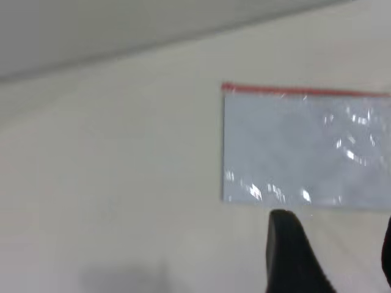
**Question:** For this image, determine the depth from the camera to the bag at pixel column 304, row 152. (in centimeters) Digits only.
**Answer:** 53.6

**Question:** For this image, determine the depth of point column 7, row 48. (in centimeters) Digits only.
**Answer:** 51.4

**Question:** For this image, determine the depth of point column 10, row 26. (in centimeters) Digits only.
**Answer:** 48.0

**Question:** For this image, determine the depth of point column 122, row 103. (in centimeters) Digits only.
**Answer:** 55.6

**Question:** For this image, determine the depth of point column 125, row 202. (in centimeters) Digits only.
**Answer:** 51.3

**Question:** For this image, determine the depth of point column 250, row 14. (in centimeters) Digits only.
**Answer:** 60.7

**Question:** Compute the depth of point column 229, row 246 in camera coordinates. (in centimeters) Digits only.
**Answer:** 50.3

